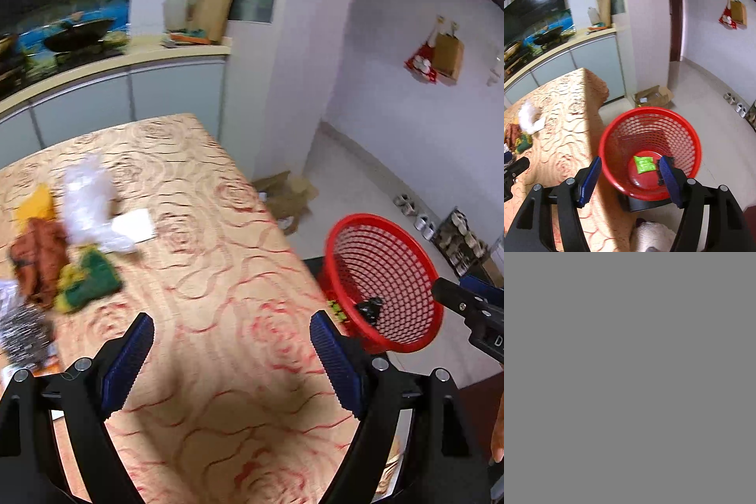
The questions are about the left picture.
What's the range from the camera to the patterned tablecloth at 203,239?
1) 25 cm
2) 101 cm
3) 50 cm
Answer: 1
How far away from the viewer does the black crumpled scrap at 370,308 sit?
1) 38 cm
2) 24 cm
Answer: 1
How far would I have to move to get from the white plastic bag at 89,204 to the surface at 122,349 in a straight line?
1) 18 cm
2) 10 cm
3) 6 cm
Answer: 1
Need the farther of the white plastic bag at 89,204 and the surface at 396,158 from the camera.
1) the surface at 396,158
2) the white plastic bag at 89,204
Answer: 1
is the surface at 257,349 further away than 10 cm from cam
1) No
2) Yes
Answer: 2
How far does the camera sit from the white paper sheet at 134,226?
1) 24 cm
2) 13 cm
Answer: 1
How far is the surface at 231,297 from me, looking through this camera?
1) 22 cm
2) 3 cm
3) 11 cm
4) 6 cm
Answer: 1
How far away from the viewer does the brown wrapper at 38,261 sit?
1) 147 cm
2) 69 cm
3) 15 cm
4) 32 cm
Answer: 3
